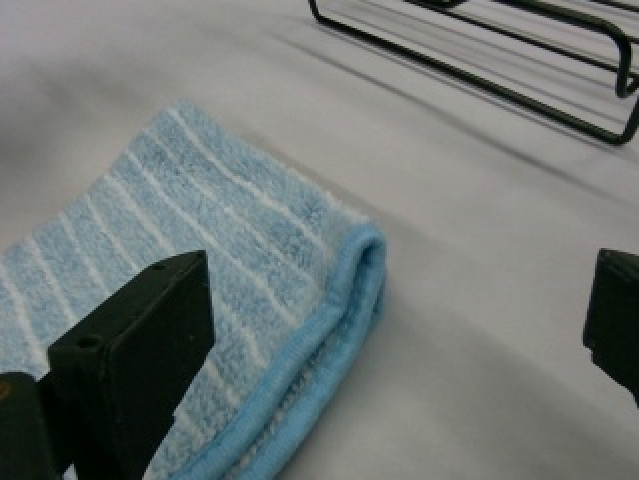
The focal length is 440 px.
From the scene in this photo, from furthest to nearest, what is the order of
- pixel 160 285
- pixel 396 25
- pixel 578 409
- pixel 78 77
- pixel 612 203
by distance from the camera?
pixel 78 77, pixel 396 25, pixel 612 203, pixel 578 409, pixel 160 285

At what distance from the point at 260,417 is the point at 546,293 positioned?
0.099m

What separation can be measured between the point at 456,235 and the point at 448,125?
62 millimetres

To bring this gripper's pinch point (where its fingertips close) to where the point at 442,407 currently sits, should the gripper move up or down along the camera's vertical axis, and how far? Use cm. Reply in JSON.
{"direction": "down", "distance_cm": 4.4}

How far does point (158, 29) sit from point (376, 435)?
1.036 ft

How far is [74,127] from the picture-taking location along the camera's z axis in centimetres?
27.3

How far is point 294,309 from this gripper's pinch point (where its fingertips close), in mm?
45

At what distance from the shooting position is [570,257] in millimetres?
143

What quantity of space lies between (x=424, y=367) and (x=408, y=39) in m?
0.188

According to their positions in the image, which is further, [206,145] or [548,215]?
[206,145]

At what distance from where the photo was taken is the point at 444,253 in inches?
6.21

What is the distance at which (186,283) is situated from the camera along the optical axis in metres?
0.086

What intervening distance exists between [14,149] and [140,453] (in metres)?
0.270

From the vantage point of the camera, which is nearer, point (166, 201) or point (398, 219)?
point (398, 219)

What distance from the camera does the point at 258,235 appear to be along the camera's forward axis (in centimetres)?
16.7

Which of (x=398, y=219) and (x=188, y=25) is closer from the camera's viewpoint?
(x=398, y=219)

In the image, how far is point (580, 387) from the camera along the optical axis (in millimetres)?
120

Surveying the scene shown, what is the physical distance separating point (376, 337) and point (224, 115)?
156 millimetres

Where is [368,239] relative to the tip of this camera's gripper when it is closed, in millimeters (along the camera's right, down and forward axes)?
(-3, -7, 25)

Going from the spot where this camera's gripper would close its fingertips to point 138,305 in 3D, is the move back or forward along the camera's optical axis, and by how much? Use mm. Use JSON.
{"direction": "back", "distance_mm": 36}

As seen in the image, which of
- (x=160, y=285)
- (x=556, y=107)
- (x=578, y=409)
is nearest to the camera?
(x=160, y=285)

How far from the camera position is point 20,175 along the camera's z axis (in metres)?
0.257

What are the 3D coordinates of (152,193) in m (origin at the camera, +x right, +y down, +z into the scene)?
(-0.074, -0.021, 0.201)

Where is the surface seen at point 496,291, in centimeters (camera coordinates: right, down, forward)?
(6.1, 1.7, 14.4)

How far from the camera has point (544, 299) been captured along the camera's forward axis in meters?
0.138

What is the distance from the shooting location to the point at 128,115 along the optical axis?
26.6 centimetres

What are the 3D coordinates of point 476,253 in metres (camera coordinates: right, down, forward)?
(0.057, 0.005, 0.154)
